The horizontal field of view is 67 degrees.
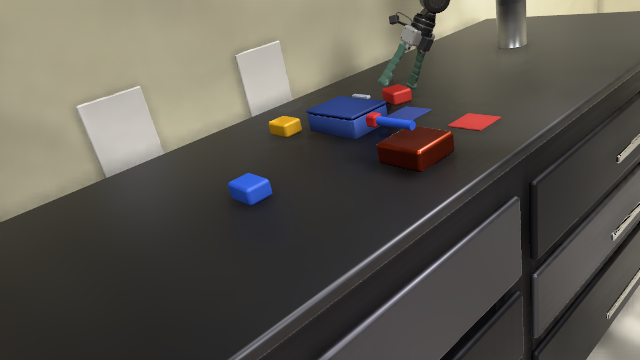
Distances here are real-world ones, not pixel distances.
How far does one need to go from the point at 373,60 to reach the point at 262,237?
127.9cm

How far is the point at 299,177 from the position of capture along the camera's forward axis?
1.073 meters

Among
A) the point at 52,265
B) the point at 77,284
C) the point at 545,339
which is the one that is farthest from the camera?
the point at 545,339

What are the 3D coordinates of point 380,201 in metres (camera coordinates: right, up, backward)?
(0.112, -0.040, -0.901)

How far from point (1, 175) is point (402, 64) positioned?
1.340 m

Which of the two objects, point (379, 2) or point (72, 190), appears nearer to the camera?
point (72, 190)

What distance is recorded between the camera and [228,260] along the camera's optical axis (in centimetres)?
81.8

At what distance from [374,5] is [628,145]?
1037mm

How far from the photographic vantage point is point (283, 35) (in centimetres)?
165.3

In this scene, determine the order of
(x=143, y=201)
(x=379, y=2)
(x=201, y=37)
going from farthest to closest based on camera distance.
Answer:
(x=379, y=2) > (x=201, y=37) > (x=143, y=201)

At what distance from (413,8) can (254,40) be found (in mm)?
814

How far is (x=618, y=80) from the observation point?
1.259m

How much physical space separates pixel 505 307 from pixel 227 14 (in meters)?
1.140

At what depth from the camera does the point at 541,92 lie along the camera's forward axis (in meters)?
1.263

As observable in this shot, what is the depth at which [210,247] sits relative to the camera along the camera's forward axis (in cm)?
87.0

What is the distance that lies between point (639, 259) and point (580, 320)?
1.573ft

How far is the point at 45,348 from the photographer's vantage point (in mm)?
699

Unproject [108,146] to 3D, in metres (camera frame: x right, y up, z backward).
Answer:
(-0.580, 0.092, -1.334)

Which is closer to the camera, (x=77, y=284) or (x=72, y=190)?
(x=77, y=284)

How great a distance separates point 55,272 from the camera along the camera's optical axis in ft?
2.945

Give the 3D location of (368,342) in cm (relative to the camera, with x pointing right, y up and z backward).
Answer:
(7.7, -25.8, -77.0)

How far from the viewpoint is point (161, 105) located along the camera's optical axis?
142.4 centimetres

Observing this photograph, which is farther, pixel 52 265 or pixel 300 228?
pixel 52 265
